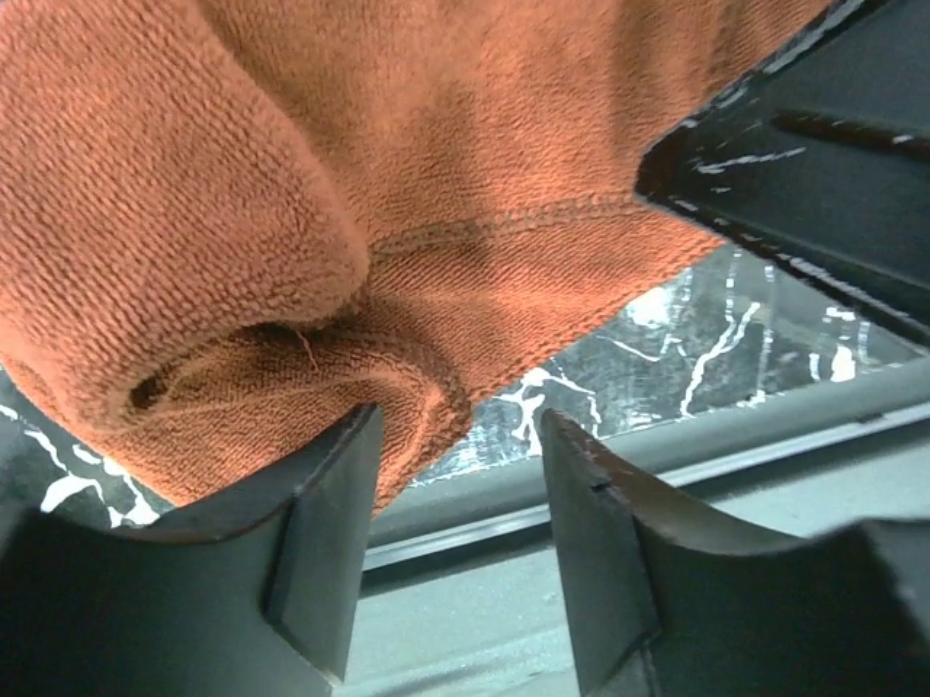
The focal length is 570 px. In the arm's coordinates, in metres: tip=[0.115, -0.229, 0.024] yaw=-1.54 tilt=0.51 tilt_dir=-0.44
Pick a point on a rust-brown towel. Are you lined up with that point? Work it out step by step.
Rust-brown towel: at (285, 211)
Where the gripper would land: (451, 409)
Offset right in the picture ~ -0.036 m
Offset up in the picture ~ 0.061 m
Picture right, in the arm's axes = (cos(yaw), sin(yaw)) = (cos(-1.54), sin(-1.54)) = (0.031, -1.000)
Picture up, in the arm's axes = (-sin(yaw), cos(yaw)) = (1.000, 0.031)
Move = offset right * picture right + offset up * picture up = -0.036 * (0.031, -1.000) + 0.061 * (1.000, 0.031) = (0.060, 0.038) m
Target = tip + move = (0.115, -0.229) + (0.060, 0.038) = (0.175, -0.191) m
Length of the move = sqrt(0.060**2 + 0.038**2) = 0.071 m
Lined up (within 0.02 m)? 0.071 >= 0.02, so no
